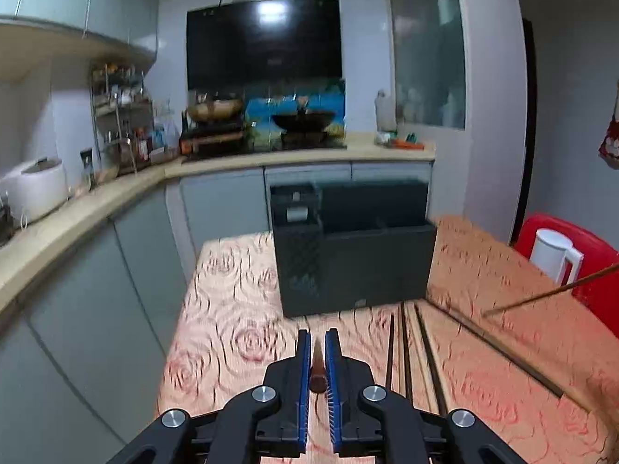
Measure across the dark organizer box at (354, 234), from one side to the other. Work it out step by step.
Actual span ~ 16.5 cm
Edges: (349, 182), (362, 306)
Apparent span = sqrt((362 - 349)**2 + (306 - 182)**2) = 125 px
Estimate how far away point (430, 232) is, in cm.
34.4
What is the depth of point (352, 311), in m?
0.387
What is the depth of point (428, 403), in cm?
25.0
